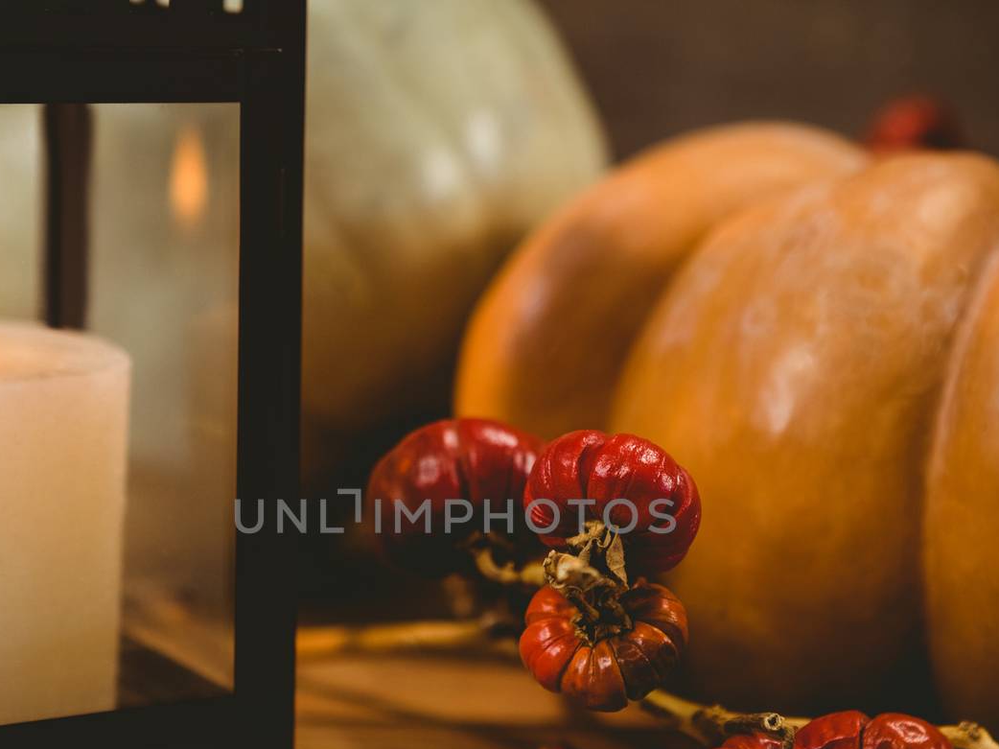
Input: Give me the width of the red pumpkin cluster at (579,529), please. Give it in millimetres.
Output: I'd put it at 70 millimetres.
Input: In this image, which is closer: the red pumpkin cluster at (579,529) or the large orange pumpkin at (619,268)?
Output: It looks like the red pumpkin cluster is nearer.
